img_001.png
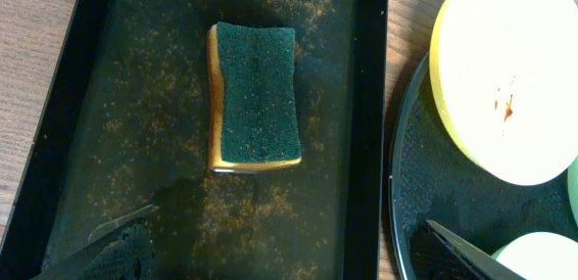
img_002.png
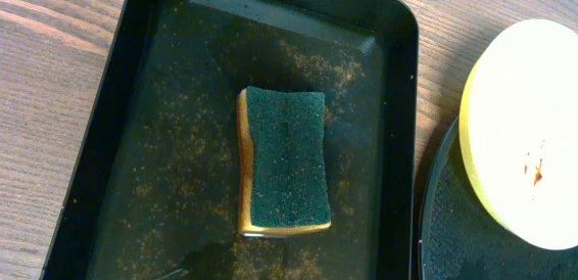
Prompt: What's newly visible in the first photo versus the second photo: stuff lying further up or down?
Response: down

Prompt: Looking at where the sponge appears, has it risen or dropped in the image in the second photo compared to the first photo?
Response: dropped

